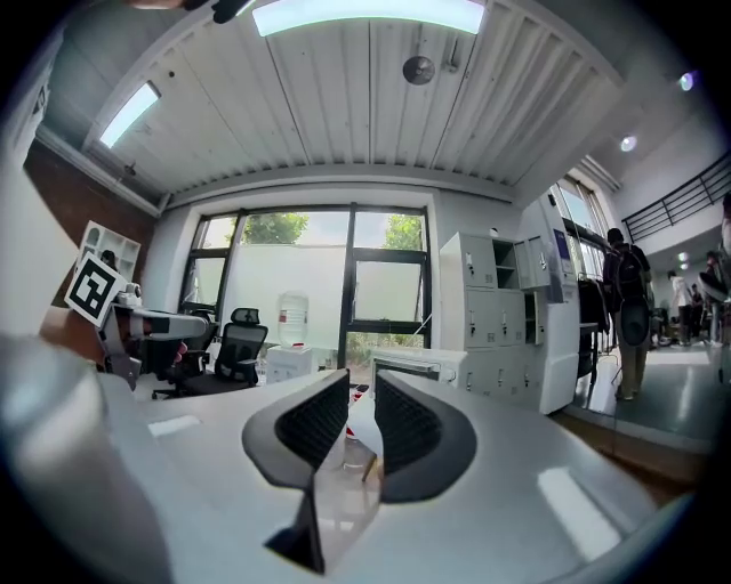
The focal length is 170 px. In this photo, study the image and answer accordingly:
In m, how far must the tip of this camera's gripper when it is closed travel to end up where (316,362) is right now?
1.921

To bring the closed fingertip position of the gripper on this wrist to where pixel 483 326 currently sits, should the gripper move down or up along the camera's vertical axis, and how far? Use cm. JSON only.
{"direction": "down", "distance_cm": 23.3}

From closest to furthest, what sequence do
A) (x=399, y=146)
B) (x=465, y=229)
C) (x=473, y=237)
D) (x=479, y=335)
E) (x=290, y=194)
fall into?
(x=479, y=335) < (x=473, y=237) < (x=399, y=146) < (x=465, y=229) < (x=290, y=194)

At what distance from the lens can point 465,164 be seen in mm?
1550

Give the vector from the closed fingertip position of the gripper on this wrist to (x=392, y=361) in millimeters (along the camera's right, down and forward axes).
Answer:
(147, 286, 643)

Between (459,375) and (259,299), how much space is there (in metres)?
2.137

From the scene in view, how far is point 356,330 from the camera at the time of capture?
1.778 m

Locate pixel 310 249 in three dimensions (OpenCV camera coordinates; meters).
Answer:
(-0.626, -0.460, 2.032)

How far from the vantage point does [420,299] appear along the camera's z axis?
1.969m

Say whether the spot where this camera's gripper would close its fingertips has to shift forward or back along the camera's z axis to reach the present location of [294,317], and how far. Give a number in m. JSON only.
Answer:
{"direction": "forward", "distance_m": 1.217}

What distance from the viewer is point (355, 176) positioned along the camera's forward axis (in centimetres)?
171.1

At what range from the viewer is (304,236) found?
2.071 m

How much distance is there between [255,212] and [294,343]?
2007 millimetres

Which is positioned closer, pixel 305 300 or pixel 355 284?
pixel 305 300

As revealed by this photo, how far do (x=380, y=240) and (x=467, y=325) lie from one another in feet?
4.462

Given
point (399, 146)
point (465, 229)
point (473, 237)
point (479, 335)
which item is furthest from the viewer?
point (465, 229)

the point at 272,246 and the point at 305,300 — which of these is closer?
the point at 305,300

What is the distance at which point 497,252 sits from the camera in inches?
53.73

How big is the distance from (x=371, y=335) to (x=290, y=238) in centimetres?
154.8

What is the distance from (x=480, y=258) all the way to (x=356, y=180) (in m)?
1.507

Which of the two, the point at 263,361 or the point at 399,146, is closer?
the point at 399,146

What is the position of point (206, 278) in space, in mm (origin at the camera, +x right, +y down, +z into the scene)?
(-2292, -120, 2049)

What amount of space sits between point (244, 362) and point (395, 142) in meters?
2.400

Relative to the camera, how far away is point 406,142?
1416 mm

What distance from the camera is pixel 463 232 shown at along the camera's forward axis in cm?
121.9

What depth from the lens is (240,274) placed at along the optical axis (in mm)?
2022

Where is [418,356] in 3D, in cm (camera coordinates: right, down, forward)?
(23.8, 29.1, 67.7)
